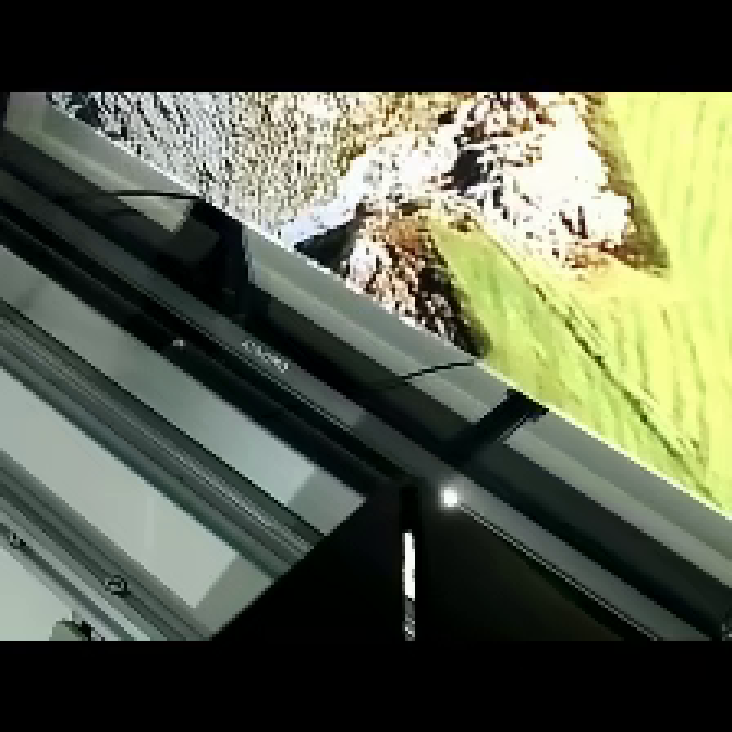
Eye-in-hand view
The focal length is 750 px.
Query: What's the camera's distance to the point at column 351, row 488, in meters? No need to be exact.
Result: 0.30
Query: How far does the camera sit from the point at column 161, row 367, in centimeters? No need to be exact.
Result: 32
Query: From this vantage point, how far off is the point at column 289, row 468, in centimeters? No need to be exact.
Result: 31
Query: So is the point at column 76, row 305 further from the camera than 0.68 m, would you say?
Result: no
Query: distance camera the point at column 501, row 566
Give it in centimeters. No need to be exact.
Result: 12
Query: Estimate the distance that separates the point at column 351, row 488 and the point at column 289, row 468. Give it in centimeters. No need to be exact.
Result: 3
